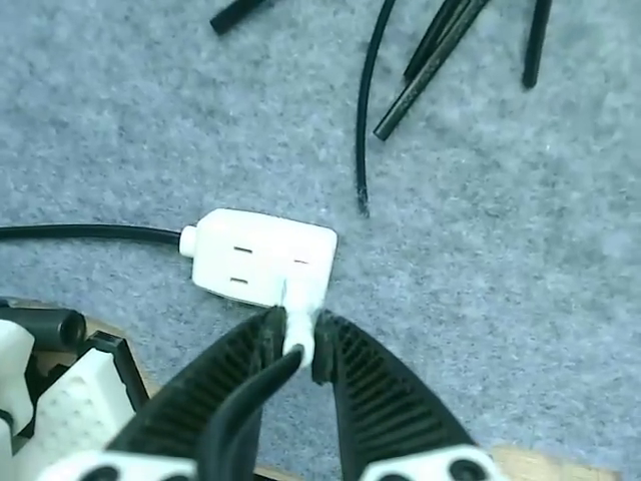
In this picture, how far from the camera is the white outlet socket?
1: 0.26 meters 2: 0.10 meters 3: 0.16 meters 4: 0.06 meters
3
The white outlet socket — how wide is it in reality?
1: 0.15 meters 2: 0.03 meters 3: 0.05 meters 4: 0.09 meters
2
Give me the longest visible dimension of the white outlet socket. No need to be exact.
0.06 meters
